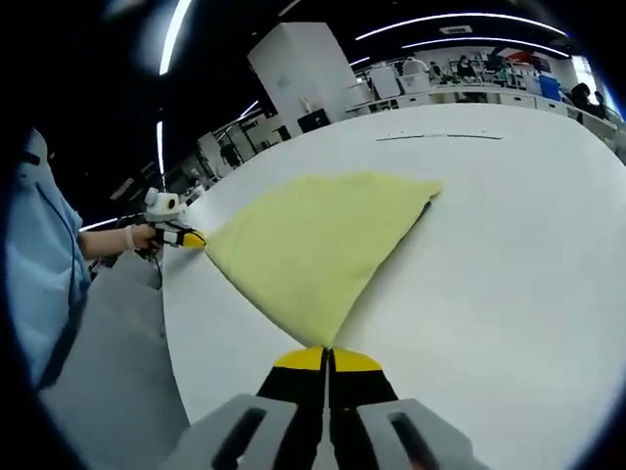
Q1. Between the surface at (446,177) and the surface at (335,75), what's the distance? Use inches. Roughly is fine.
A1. 119 in

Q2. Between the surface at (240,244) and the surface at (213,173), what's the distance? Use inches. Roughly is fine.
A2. 239 in

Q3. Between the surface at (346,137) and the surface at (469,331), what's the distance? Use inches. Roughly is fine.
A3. 26 in

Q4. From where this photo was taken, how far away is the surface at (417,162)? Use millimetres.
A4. 270 mm

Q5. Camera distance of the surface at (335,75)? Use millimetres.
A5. 2109 mm

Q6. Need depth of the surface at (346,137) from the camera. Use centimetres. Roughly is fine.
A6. 60 cm

